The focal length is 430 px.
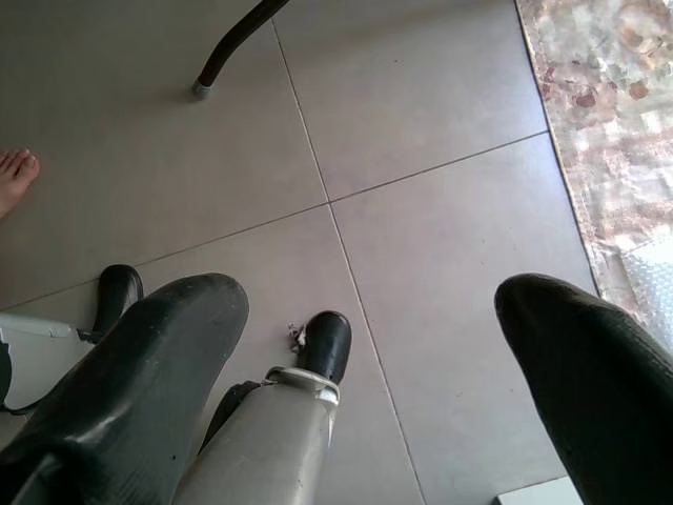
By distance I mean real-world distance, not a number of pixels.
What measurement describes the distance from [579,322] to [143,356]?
7.1 cm

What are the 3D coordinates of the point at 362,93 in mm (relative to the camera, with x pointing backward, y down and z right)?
(-654, -243, 39)

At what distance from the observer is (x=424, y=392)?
0.652 metres

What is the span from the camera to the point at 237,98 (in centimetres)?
66.6

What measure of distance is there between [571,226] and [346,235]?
1.113ft

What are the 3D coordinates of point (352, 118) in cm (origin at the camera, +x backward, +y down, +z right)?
(-65.6, -20.4, 2.4)

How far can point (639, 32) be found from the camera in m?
0.637

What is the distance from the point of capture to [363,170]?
25.85 inches

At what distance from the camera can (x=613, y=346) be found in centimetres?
6.6

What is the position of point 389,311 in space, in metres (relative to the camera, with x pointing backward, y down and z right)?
(-0.655, 0.093, 0.080)

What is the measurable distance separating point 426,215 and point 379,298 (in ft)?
0.479

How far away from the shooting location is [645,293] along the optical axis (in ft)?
2.084

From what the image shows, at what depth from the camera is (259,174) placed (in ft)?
2.187

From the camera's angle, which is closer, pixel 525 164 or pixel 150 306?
pixel 150 306

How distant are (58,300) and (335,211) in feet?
1.542

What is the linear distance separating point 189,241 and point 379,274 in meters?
0.302

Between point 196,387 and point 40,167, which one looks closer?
point 196,387

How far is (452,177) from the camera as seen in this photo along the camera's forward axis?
64.8 cm

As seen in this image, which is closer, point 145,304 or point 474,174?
point 145,304

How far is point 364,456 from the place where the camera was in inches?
25.97

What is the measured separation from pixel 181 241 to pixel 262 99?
257 millimetres
